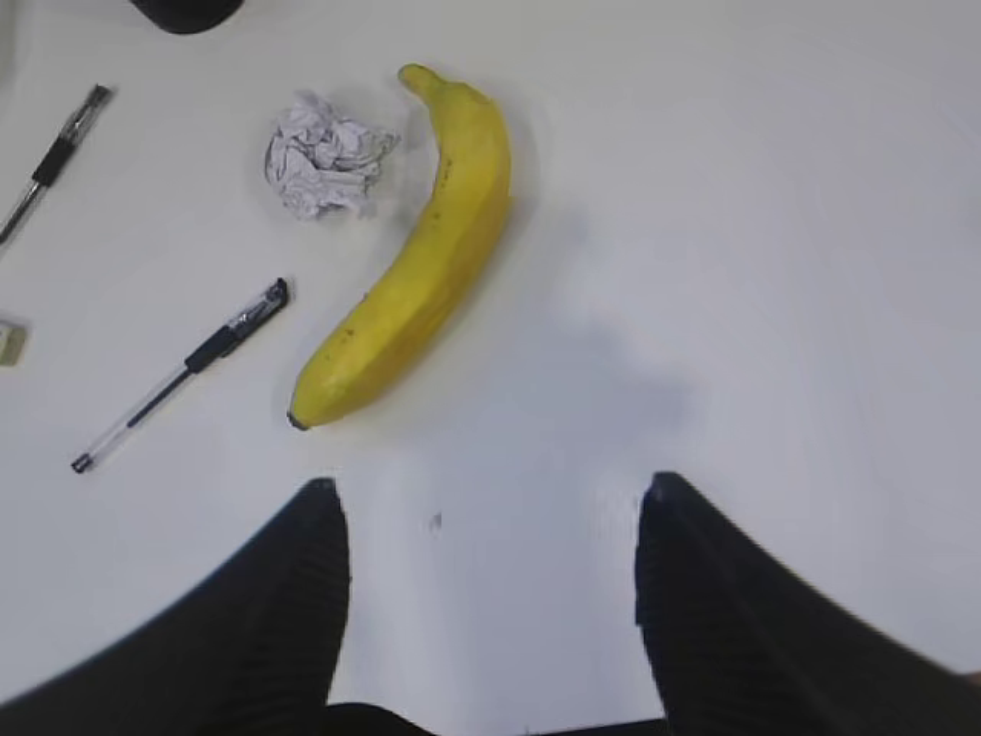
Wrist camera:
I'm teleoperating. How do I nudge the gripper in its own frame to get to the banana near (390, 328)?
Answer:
left: 41mm, down: 67mm and forward: 220mm
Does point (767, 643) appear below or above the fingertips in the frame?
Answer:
below
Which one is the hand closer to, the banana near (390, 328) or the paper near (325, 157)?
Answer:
the banana
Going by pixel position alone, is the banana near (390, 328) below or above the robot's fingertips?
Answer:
above
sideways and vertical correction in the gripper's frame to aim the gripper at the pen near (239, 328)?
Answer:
left: 125mm and down: 87mm
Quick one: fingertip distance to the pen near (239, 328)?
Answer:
approximately 309mm
